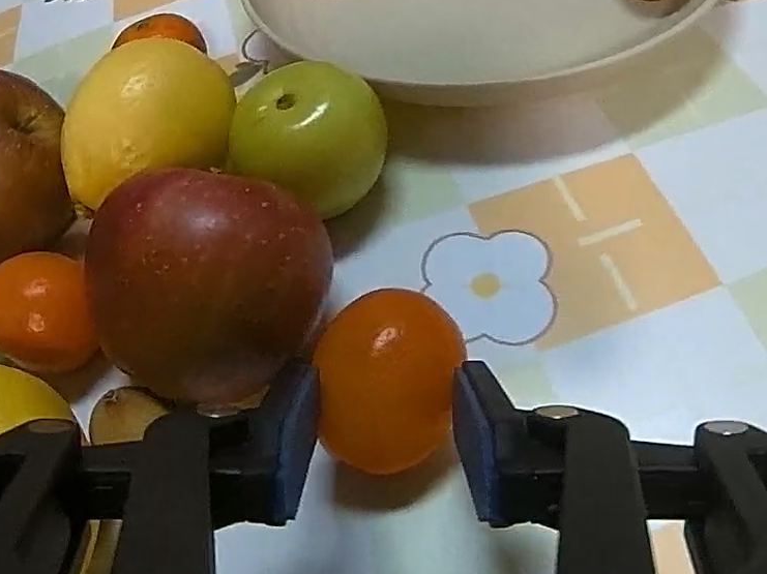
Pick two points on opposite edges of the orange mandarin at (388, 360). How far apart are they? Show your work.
Physical size ≈ 3.8 cm
Edge pixels: (367, 474), (402, 289)
Size in pixels = √((402 − 367)² + (474 − 289)²) = 188 px
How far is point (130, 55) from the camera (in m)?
0.228
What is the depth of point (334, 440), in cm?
14.5
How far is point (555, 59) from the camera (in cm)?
26.4
